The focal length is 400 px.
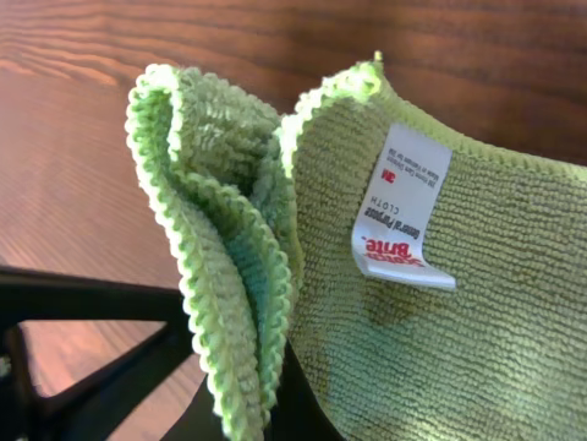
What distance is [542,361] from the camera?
13.0cm

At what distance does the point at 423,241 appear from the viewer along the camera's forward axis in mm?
142

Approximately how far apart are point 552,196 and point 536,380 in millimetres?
58

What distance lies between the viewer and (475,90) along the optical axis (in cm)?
15.5

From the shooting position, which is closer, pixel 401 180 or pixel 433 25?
pixel 401 180

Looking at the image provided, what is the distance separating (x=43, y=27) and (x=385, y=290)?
419 millimetres

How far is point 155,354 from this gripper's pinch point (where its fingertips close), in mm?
45

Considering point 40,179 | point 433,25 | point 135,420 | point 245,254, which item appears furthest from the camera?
point 40,179

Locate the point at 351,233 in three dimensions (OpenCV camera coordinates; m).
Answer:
(0.019, 0.004, 0.133)

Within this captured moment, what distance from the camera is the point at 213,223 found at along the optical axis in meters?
0.085

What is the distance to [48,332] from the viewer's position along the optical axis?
31.8cm

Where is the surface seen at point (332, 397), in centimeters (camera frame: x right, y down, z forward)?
(1.4, 6.4, 14.6)

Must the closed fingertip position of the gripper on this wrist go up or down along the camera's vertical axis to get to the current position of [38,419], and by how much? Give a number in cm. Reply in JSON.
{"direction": "down", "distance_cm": 2.2}

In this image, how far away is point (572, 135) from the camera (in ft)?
0.454

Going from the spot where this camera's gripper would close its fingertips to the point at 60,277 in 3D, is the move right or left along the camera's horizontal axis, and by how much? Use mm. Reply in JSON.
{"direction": "left", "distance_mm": 57}

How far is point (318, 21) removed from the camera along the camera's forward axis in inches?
7.65

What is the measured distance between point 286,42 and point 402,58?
64mm

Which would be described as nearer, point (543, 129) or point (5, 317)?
point (5, 317)

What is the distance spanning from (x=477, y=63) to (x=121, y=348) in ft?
0.851

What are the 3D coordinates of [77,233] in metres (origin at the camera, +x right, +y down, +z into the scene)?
(-0.173, 0.010, 0.301)

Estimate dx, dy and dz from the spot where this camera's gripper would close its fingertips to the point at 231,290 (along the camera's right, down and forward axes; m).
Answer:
(-0.002, -0.021, -0.017)

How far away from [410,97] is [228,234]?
11.6cm

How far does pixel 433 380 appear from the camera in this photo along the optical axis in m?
0.140

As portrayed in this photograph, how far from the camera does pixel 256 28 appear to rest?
216mm

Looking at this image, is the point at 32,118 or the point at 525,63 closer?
the point at 525,63

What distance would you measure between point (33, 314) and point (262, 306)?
6.4cm

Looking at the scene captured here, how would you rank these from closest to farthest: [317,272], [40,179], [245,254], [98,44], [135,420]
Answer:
[245,254] → [317,272] → [135,420] → [98,44] → [40,179]
